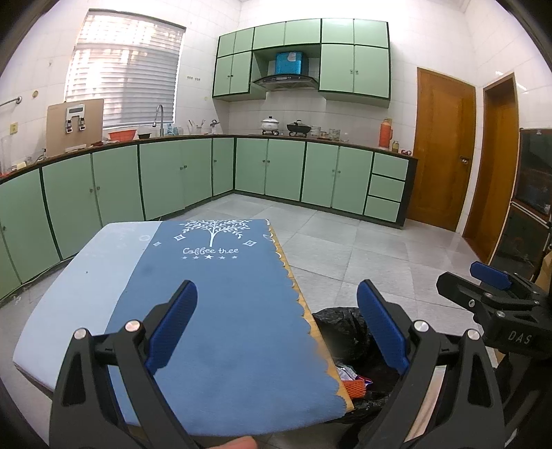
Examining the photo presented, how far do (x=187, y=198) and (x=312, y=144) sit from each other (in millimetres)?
1441

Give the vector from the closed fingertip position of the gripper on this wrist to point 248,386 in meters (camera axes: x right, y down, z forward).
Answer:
(-0.034, 0.154, 0.067)

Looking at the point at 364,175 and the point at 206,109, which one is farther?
the point at 206,109

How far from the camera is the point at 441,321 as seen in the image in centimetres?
85.2

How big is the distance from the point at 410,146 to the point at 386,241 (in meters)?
1.362

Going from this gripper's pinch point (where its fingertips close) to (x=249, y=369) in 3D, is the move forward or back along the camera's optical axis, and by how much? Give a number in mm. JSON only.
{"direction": "forward", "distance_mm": 91}

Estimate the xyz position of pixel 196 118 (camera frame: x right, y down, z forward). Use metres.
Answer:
(-1.092, -1.450, 2.456)

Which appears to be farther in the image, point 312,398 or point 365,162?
point 365,162

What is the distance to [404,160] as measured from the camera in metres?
1.789

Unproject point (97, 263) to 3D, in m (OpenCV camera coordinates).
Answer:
(-0.429, 0.086, 0.362)

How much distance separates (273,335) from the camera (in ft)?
0.912

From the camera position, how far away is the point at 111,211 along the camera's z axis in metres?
1.287

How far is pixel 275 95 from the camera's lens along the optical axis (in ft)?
8.614

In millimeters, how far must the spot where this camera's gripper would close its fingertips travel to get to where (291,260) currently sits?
1289

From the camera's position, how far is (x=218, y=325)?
0.283 metres

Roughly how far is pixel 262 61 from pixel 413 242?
9.783ft

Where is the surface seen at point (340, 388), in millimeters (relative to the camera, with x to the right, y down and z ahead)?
(81, 208, 207)

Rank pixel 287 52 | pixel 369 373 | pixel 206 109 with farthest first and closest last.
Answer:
pixel 206 109, pixel 287 52, pixel 369 373

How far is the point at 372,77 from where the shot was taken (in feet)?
5.545

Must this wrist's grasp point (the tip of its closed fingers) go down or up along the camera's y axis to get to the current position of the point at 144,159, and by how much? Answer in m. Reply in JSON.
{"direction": "up", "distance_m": 0.595}

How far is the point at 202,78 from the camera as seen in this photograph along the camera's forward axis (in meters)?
2.281

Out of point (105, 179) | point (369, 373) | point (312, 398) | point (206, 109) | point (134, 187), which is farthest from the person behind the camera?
point (206, 109)

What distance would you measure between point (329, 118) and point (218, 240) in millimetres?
2541

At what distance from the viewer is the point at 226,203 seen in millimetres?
2389

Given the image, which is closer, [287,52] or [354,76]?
[354,76]

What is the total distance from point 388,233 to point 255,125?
2.338 m

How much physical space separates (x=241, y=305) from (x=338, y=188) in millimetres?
2077
